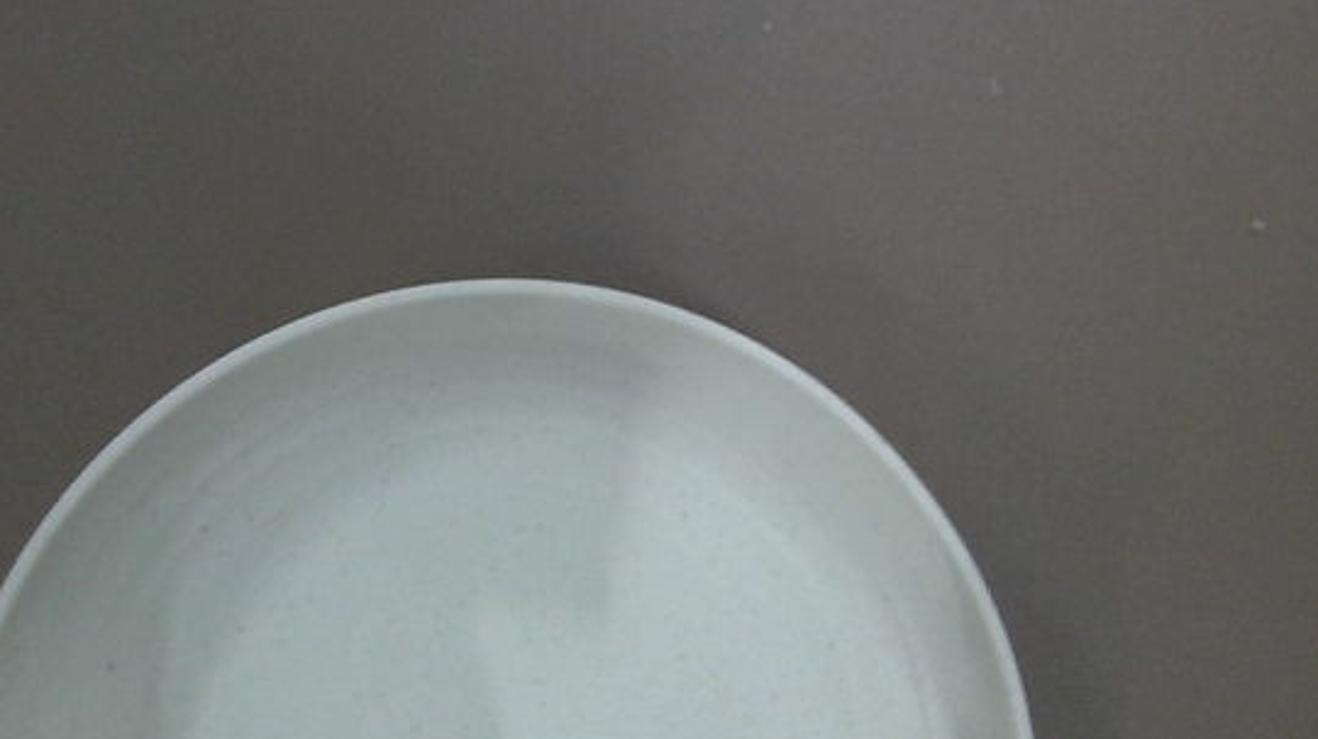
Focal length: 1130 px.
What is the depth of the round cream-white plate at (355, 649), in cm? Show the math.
True span ≈ 18.0 cm
Edges: (3, 586), (984, 586)
Span in the image = 984 − 3 = 981 px
Distance = focal length × true span ÷ span in the image = 1130 × 18.0 ÷ 981 = 20.7 cm
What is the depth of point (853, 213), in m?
0.251
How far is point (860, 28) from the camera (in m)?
0.255
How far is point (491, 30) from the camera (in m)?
0.247
